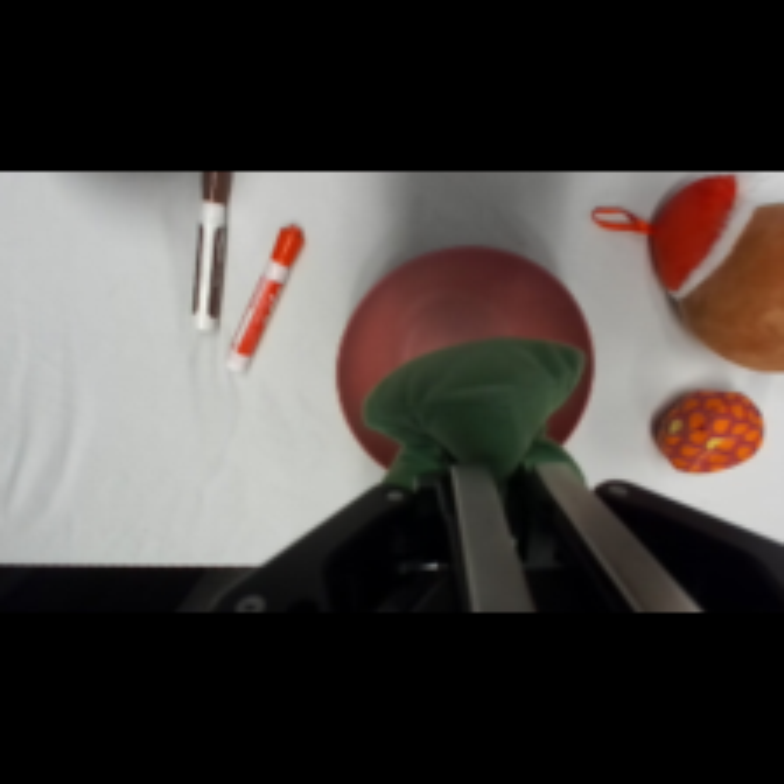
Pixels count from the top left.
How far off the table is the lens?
Approx. 34.1 cm.
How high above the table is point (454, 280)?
Approx. 1.8 cm.
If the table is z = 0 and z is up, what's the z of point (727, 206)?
Approx. 3.7 cm.
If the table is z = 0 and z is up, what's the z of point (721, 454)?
Approx. 4.2 cm.
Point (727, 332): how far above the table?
Approx. 5.4 cm.
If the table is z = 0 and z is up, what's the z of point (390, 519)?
Approx. 25.4 cm.
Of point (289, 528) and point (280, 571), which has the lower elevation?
Point (289, 528).
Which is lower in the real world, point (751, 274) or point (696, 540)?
Point (751, 274).
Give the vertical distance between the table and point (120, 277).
Approx. 0.0 cm.
